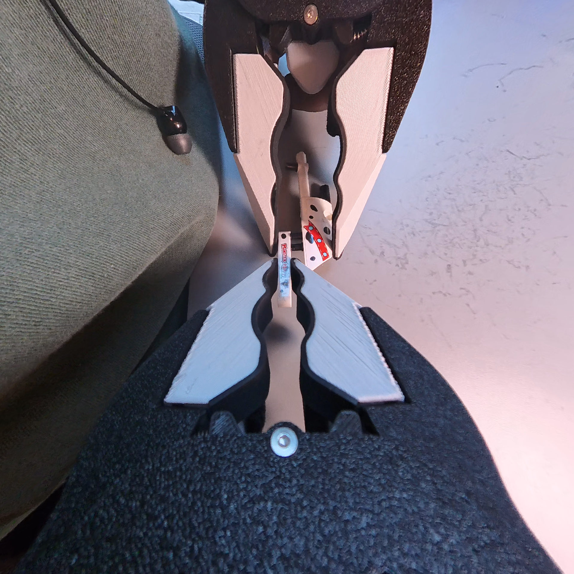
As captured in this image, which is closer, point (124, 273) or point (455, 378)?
point (124, 273)

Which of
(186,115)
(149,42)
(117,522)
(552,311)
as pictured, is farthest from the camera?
(552,311)

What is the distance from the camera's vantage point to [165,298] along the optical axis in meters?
0.14

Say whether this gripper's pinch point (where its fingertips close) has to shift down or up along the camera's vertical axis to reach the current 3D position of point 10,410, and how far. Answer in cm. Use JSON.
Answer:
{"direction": "down", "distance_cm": 6.0}

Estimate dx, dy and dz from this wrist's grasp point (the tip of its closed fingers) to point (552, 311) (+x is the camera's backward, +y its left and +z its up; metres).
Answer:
(-0.027, -0.198, -0.033)

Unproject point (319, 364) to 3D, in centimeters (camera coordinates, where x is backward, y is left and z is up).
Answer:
(-7.4, -1.0, -2.4)

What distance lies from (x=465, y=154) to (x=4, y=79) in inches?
10.81

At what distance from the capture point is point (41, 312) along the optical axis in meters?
0.07

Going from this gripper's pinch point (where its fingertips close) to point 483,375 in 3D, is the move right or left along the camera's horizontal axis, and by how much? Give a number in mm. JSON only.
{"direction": "right", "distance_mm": 135}

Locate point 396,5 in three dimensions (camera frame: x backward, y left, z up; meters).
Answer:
(-0.099, -0.045, 0.115)

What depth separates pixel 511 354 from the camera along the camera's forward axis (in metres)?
0.17

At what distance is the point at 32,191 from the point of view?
69 mm

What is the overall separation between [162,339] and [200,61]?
19.3 centimetres

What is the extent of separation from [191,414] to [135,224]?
0.08 metres

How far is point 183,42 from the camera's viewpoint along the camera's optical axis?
0.14 m

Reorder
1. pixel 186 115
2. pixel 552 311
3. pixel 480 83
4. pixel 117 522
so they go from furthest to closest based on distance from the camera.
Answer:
1. pixel 480 83
2. pixel 552 311
3. pixel 186 115
4. pixel 117 522

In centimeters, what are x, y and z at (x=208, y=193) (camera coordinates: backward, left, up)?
(-15.4, 5.0, 6.0)

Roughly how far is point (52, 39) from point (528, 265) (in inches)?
11.42

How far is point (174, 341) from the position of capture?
0.08m

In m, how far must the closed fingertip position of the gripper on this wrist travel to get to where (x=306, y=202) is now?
0.05

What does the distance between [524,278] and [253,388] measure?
0.742 ft

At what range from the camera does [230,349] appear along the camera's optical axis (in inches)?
3.07

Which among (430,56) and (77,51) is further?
(430,56)

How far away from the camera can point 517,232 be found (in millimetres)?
193

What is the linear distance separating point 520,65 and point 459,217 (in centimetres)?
19.0

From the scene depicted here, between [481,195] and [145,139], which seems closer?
[145,139]

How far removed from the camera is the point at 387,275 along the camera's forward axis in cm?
17.6
